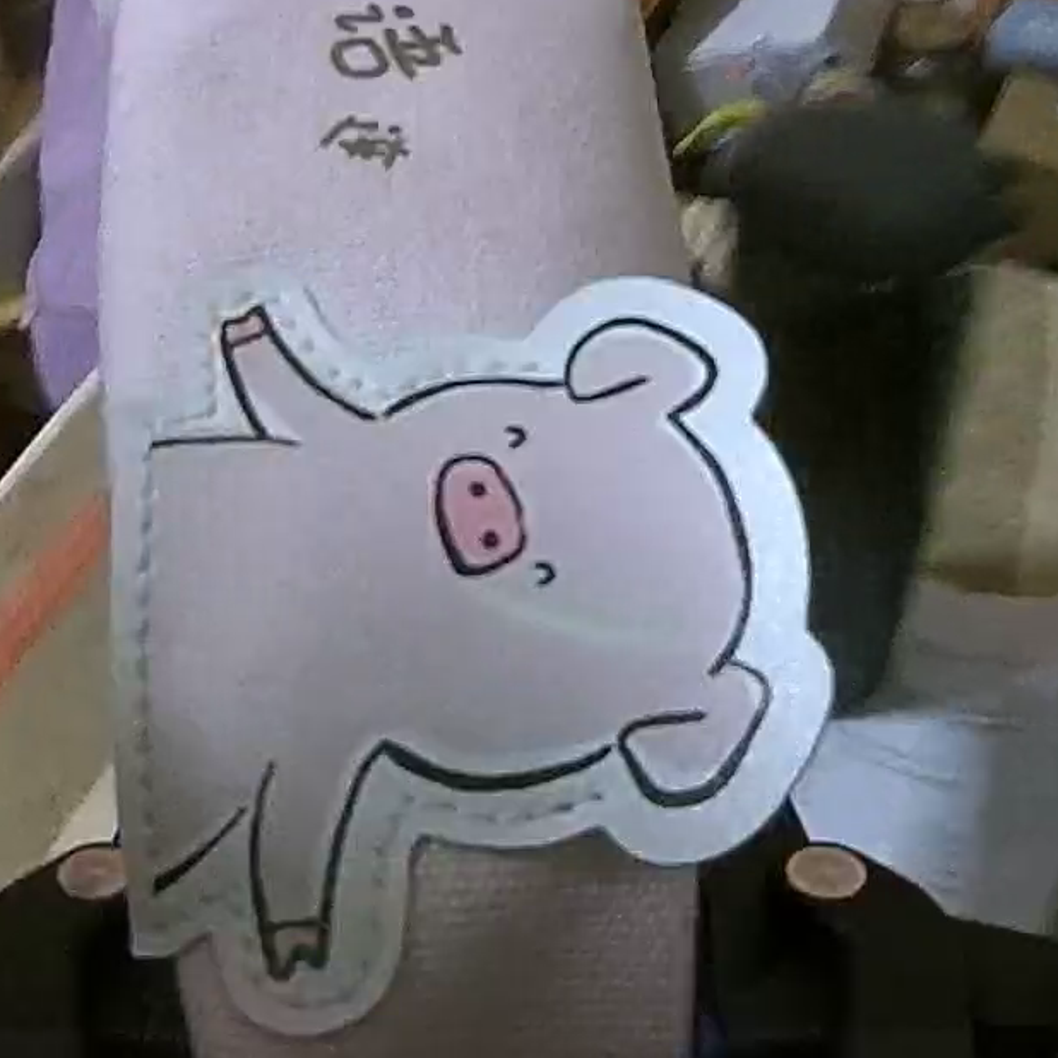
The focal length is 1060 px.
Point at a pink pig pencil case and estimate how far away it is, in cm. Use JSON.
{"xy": [380, 84], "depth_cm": 11.5}
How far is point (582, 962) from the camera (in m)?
0.073
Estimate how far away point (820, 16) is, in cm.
74.4
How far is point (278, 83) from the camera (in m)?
0.112
